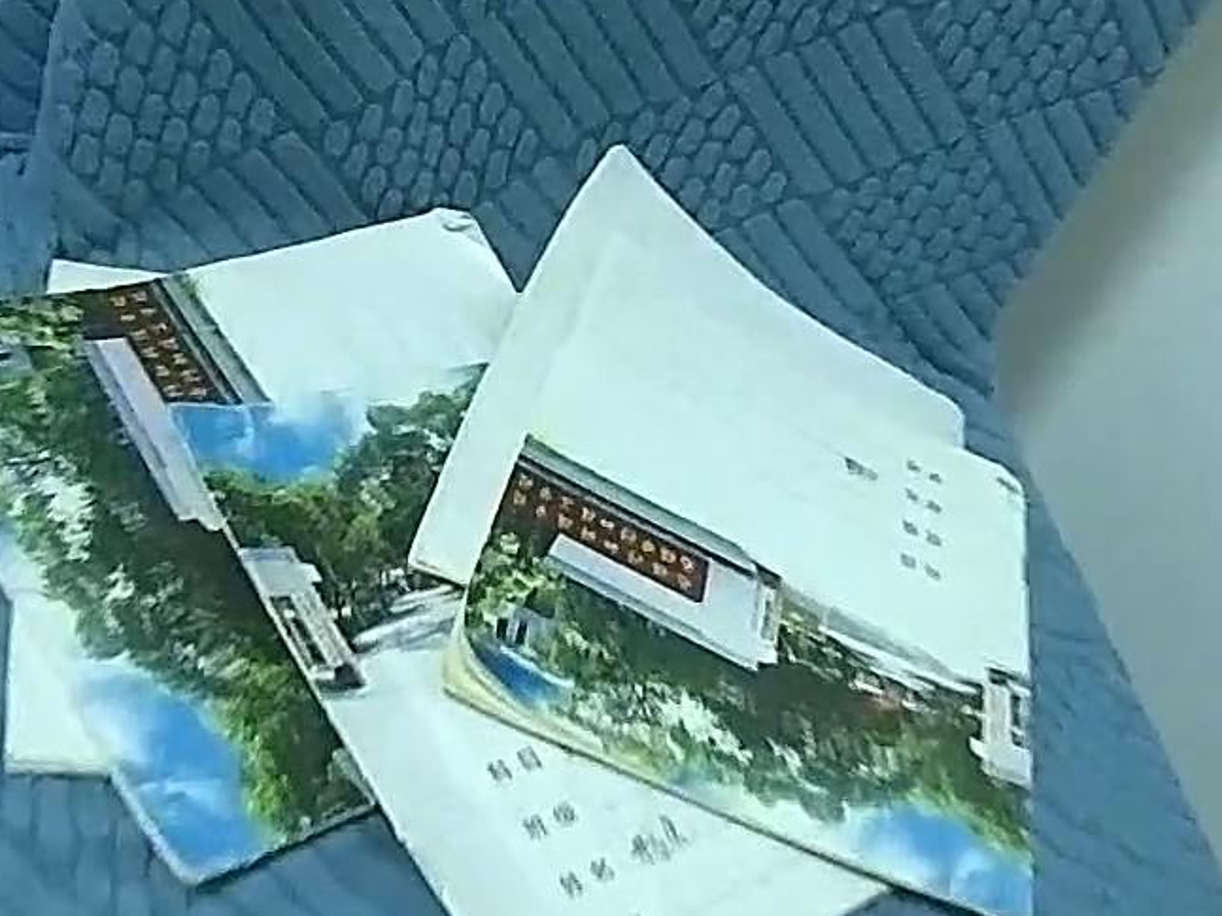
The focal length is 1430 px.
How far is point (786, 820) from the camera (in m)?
0.362
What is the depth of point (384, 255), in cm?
41.9
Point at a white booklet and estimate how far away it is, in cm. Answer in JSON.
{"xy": [737, 561], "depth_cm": 41.2}
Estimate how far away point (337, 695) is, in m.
0.322
